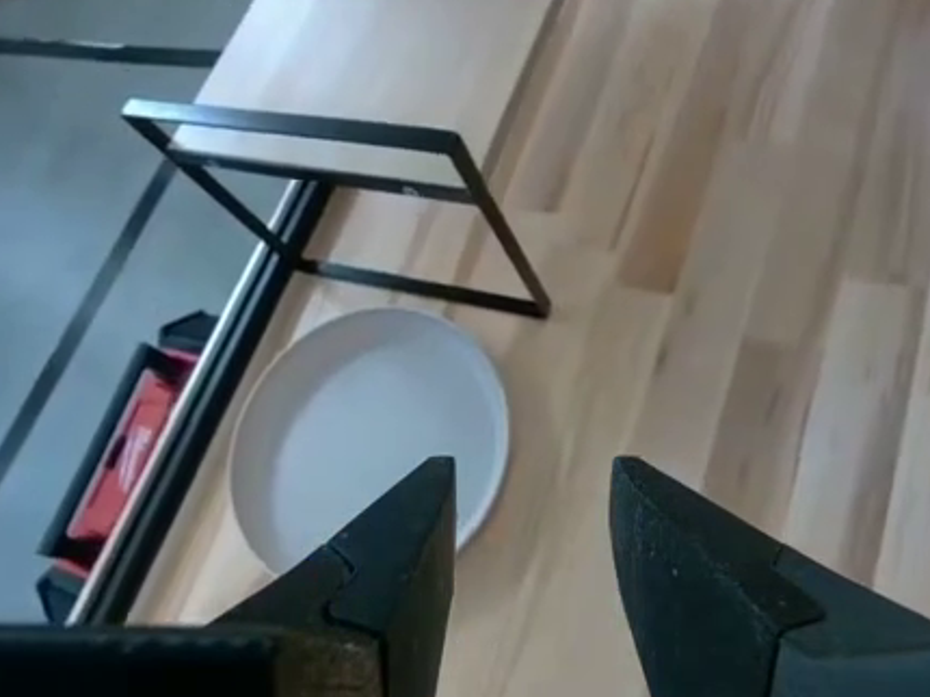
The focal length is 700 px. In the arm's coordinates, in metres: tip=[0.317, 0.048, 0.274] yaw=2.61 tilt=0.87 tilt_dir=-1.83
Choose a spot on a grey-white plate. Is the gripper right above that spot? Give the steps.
Grey-white plate: at (370, 431)
Where the gripper would land: (675, 654)
Error right in the picture ≈ -0.173 m
Error up in the picture ≈ 0.138 m
Picture right, in the arm's axes = (cos(yaw), sin(yaw)) = (cos(2.61), sin(2.61)) = (-0.862, 0.507)
Picture up, in the arm's axes = (-sin(yaw), cos(yaw)) = (-0.507, -0.862)
Move = error right × picture right + error up × picture up = -0.173 × (-0.862, 0.507) + 0.138 × (-0.507, -0.862) = (0.079, -0.207) m
Goal = tip + move = (0.317, 0.048) + (0.079, -0.207) = (0.396, -0.159) m
Distance to move = √(0.079² + (-0.207)²) = 0.222 m
Lined up (within 0.02 m)? 0.222 ≥ 0.02, so no
